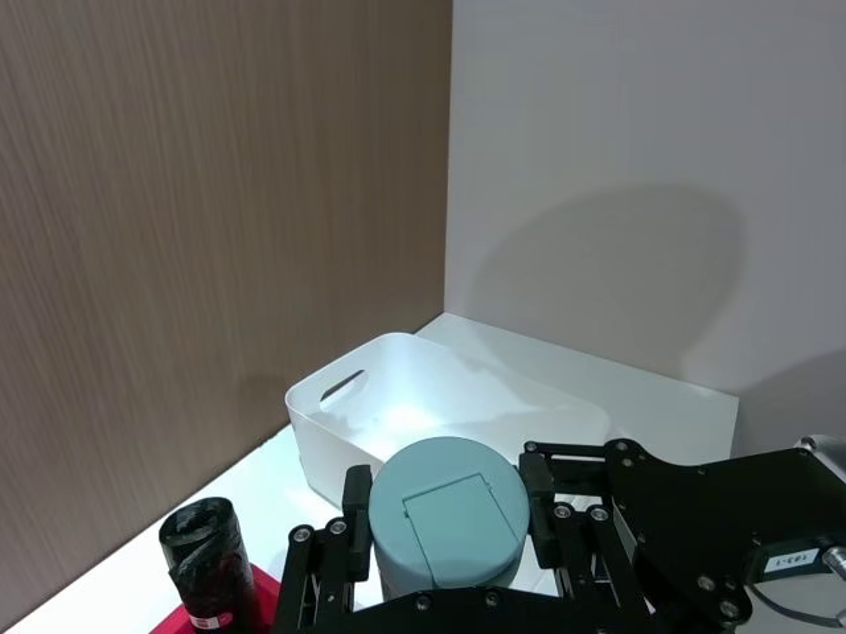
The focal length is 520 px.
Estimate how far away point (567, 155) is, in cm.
73.9
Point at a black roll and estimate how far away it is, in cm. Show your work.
Position in the image: (209, 571)
Edge pixels: (174, 582), (248, 561)
Apparent size = sqrt((248 - 174)^2 + (582 - 561)^2) = 77 px
Real size: about 5.0 cm
Distance = focal length * real size / apparent size = 520 * 5.0 / 77 = 33.8 cm
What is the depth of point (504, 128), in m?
0.774
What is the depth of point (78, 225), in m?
0.408
